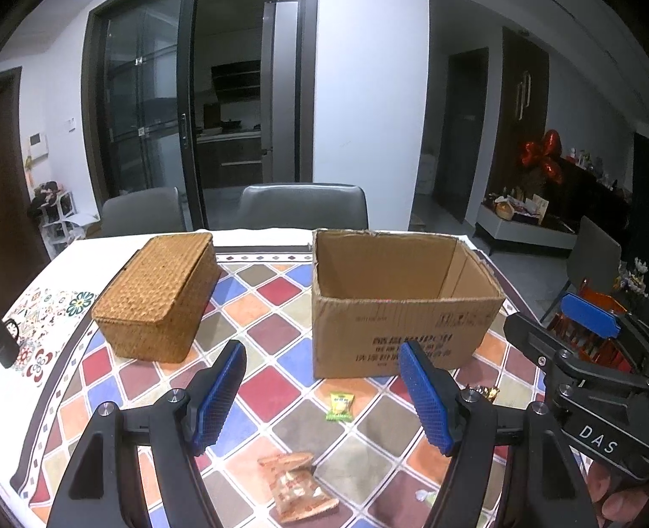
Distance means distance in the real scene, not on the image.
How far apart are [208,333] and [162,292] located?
10.6 cm

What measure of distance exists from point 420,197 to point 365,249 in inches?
131.35

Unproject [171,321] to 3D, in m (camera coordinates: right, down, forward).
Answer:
(-0.210, 0.077, 0.311)

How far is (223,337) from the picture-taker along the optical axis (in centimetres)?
38.4

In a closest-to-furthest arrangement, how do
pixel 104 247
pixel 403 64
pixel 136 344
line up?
pixel 136 344
pixel 104 247
pixel 403 64

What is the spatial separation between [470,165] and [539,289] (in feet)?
4.900

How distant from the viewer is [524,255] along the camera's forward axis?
2.163 meters

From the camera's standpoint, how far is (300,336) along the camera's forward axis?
0.397 m

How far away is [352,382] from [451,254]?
0.249 metres

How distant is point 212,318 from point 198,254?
0.378 feet

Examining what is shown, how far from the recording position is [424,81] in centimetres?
106.7

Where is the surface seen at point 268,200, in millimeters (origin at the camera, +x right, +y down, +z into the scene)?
(-157, -182, 716)

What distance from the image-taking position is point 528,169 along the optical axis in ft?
6.299

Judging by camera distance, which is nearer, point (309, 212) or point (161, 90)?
point (309, 212)

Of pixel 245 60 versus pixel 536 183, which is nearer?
pixel 536 183

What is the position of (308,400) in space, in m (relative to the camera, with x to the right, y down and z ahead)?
(-0.020, 0.174, 0.304)

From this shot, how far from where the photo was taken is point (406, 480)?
20.9 centimetres

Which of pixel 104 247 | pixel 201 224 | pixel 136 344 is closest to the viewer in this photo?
pixel 136 344

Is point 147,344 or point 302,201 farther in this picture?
point 302,201

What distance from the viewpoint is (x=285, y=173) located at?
1494 mm

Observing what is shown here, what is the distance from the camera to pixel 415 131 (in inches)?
48.42

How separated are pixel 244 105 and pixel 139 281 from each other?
347.0cm

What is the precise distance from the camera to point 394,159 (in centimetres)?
132.2
